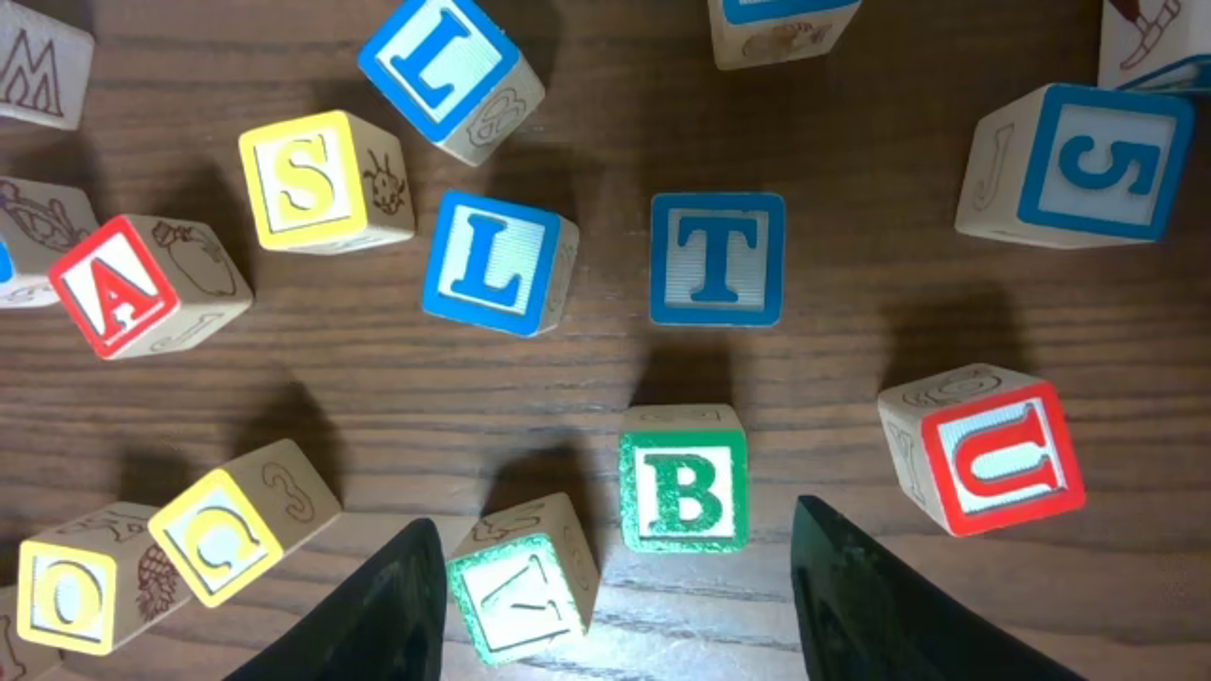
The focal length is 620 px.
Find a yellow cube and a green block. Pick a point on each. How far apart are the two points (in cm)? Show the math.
Yellow cube: at (326, 178), depth ≈ 15.0 cm
Green block: at (684, 451), depth ≈ 14.5 cm
Gap across the image ≈ 10.9 cm
Depth gap = 15.0 − 14.5 = 0.5 cm
Total distance = √(gap across the image² + depth gap²) = √(10.9² + 0.5²) = 10.9 cm
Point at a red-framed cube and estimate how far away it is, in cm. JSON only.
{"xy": [973, 419], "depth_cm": 13.6}
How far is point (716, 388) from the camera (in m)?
0.173
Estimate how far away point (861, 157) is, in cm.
16.3
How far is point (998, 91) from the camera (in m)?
0.158
